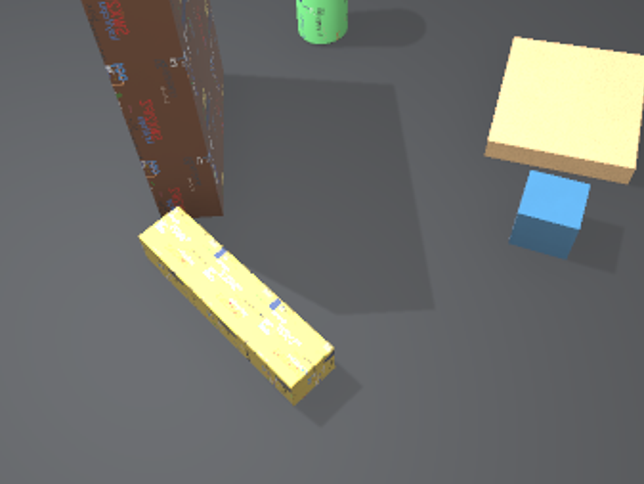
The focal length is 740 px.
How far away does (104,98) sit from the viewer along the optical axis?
77.0 cm

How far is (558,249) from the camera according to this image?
642mm

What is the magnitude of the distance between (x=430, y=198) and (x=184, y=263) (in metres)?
0.231

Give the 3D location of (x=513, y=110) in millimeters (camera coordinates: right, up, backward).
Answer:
(172, 122, -708)

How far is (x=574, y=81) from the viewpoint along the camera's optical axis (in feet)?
2.373

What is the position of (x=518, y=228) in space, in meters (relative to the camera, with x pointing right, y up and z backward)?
(0.157, 0.012, -0.637)

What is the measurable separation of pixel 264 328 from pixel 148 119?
18.6 cm

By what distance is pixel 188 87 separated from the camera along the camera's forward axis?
1.761 ft

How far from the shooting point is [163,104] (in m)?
0.550

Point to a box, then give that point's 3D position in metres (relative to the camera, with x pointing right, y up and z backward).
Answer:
(570,110), at (0.221, 0.120, -0.705)

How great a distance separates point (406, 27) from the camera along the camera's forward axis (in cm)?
80.6

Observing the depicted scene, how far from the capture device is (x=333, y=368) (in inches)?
23.62

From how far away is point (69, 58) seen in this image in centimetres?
80.6
